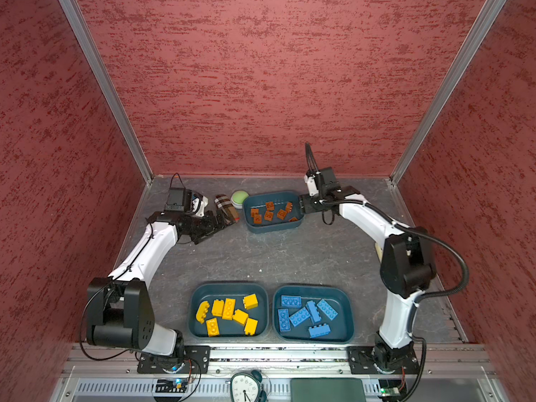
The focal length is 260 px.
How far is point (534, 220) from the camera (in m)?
0.64
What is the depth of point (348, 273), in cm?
93.5
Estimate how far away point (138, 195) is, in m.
1.22
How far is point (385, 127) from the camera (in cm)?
108.2
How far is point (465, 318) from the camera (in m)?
0.85
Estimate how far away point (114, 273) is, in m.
0.46
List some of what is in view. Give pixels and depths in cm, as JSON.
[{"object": "blue brick", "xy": [314, 313], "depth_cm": 81.6}, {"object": "yellow brick", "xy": [250, 327], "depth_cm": 78.5}, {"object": "blue brick upper thin", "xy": [292, 300], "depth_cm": 84.9}, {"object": "yellow brick", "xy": [240, 317], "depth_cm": 80.9}, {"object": "blue brick", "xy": [302, 315], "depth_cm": 81.8}, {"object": "yellow brick", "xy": [213, 330], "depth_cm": 79.4}]
